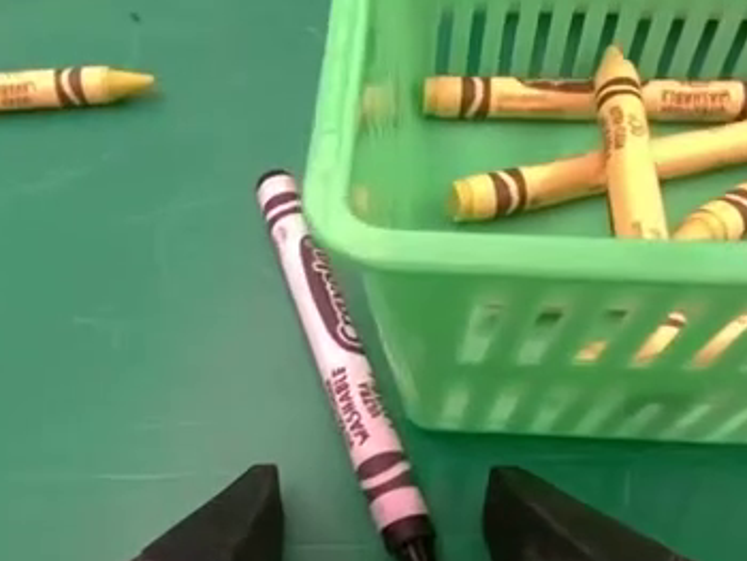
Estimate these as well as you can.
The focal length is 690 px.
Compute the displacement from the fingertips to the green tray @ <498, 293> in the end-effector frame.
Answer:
1 centimetre to the right, 4 centimetres up and 2 centimetres back.
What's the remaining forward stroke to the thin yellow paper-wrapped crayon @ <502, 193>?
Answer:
About 4 centimetres.
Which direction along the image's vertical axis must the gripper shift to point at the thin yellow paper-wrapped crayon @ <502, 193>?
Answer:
Up.
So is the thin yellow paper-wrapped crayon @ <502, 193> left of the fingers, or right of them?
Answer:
Right.
